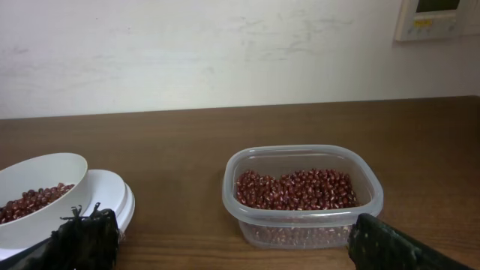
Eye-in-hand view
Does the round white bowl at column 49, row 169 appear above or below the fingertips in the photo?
Above
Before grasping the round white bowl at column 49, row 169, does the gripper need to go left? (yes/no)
Yes
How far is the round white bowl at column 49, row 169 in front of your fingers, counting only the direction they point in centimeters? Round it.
20 centimetres
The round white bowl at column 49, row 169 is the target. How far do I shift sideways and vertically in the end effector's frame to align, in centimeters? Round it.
25 centimetres left and 10 centimetres down
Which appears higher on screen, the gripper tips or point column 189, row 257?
The gripper tips
